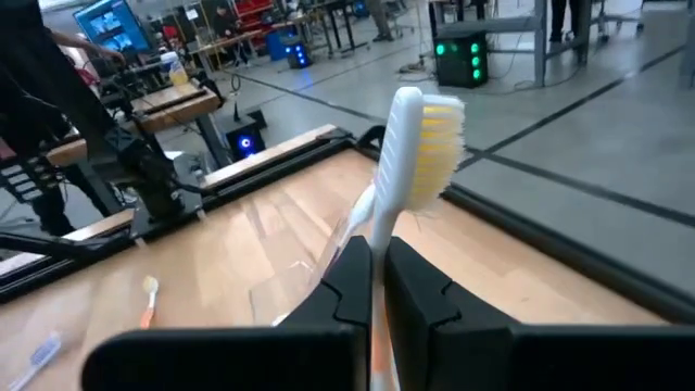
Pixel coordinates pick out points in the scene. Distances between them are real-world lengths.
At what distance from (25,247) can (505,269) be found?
2.210 ft

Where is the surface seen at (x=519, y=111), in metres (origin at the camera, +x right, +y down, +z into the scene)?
(1.320, -0.624, 2.667)

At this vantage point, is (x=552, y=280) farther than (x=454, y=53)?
No

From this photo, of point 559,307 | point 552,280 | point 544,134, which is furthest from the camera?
point 544,134

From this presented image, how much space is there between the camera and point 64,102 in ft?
1.514

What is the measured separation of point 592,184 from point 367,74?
3607 millimetres

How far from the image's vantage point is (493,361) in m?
0.042

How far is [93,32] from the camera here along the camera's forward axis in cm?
284.3

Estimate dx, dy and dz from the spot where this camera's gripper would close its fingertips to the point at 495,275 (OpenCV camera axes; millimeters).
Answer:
(136, 62, 235)

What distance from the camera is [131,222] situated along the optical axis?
0.633 meters

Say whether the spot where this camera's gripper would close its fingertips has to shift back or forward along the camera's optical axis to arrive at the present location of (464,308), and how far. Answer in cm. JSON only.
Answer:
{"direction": "back", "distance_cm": 4.6}

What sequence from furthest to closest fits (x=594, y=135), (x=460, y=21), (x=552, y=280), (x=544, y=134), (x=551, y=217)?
(x=460, y=21), (x=544, y=134), (x=594, y=135), (x=551, y=217), (x=552, y=280)

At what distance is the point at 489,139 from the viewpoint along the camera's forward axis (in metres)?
2.429

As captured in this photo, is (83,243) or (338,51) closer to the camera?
(83,243)

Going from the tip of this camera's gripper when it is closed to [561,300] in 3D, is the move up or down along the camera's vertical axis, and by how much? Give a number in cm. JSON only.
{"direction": "down", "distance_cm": 7.4}

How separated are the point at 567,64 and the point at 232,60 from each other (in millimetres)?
4807

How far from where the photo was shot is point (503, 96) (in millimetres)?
3005

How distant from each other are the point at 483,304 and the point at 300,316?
3.4cm

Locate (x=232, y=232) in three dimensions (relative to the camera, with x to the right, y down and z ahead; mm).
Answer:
(-177, 62, 550)

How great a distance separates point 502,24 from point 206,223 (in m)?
3.164

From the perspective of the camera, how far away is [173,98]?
6.346ft

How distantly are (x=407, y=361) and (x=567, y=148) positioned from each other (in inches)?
94.77

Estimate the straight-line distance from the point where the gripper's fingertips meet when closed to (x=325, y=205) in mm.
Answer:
440

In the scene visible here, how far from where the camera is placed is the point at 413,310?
0.232 feet

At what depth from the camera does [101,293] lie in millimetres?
501

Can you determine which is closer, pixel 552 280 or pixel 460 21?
pixel 552 280

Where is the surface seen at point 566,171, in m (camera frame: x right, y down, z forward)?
(1.188, -0.120, 1.888)
